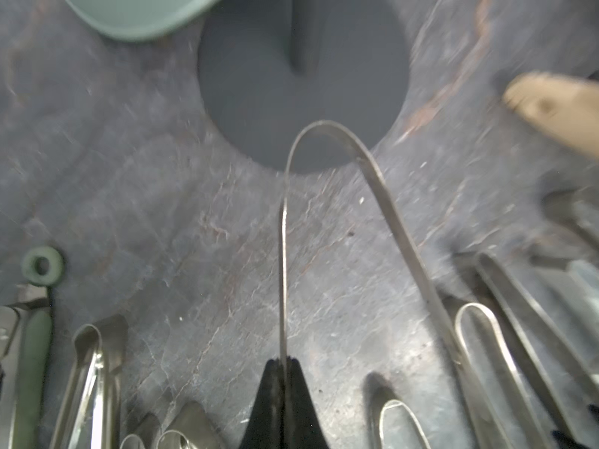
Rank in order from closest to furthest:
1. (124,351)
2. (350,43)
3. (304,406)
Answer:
(304,406), (124,351), (350,43)

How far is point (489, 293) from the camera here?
0.554 feet

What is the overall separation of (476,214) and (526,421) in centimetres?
11.8

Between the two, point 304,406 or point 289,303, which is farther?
point 289,303

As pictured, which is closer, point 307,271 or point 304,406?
point 304,406

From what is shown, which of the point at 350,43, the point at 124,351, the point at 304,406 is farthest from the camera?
the point at 350,43

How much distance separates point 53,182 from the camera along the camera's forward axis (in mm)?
155

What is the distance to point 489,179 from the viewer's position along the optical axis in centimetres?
17.6

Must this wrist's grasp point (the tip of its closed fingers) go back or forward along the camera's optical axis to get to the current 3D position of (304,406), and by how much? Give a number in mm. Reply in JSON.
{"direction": "back", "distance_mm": 26}

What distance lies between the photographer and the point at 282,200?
0.165m

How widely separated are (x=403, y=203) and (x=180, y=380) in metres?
0.179

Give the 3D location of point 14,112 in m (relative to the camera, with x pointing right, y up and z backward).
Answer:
(-0.195, 0.072, -0.157)

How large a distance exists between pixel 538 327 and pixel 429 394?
7.8 cm

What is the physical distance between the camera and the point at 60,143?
0.157 meters

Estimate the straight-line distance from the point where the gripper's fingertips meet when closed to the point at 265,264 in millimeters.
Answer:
74

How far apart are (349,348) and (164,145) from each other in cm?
17.3

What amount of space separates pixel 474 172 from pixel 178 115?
201 millimetres

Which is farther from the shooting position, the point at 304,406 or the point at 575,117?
the point at 575,117

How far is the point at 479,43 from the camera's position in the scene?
0.183 meters

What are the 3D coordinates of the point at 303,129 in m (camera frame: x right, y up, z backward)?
(0.002, 0.059, -0.168)

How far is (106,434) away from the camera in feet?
0.439

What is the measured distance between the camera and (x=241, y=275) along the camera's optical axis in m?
0.160

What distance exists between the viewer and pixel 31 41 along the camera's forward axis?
16.1 centimetres

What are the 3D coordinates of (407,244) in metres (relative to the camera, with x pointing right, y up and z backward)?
(0.069, -0.012, -0.169)

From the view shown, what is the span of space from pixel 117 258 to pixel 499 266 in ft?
0.796

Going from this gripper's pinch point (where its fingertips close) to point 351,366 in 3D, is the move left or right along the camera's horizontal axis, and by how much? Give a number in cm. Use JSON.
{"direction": "right", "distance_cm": 3.9}

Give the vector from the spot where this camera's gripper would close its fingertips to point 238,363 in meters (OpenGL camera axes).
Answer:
(-0.032, -0.031, -0.062)
